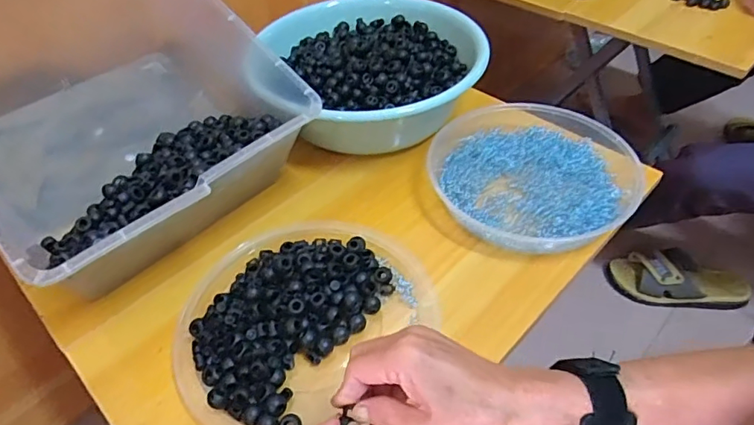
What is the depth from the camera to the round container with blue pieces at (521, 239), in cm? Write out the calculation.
Edges: (429, 180), (645, 180)
Real span parallel to the image plane ≈ 24.9 cm
Span in pixels = 645 - 429 = 216 px
Focal length ≈ 510 px
Distance = focal length × real span / span in pixels = 510 × 24.9 / 216 = 58.8 cm
